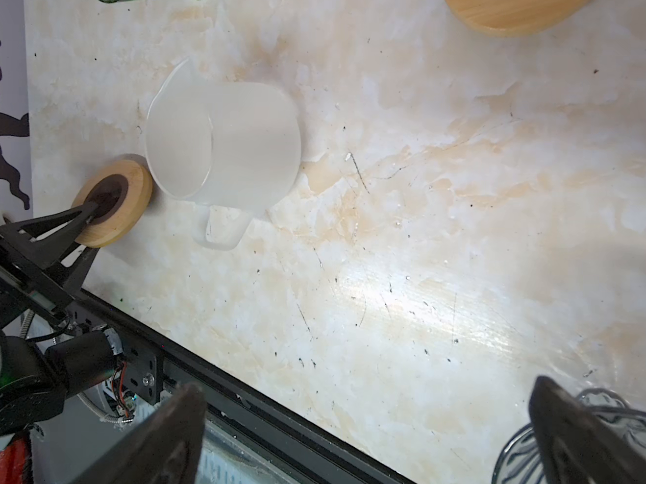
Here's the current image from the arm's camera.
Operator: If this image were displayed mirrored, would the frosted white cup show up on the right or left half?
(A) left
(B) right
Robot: (B) right
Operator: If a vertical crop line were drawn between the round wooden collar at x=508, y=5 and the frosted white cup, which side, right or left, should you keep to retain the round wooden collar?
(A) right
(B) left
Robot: (A) right
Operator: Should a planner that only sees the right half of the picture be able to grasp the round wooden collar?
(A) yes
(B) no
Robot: (A) yes
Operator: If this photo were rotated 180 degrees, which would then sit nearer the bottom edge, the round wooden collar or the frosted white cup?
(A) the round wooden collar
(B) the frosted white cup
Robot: (A) the round wooden collar
